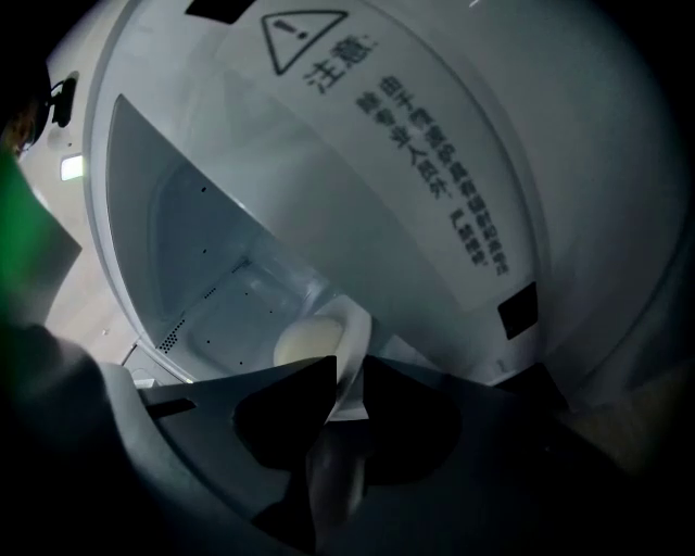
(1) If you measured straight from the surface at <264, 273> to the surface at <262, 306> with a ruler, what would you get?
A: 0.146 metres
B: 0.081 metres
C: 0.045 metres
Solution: B: 0.081 metres
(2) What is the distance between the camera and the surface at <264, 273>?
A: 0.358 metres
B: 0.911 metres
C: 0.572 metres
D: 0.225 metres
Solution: A: 0.358 metres
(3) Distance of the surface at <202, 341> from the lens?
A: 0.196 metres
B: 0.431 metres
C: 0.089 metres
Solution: A: 0.196 metres
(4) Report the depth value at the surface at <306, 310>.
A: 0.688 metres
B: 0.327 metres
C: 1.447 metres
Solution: B: 0.327 metres
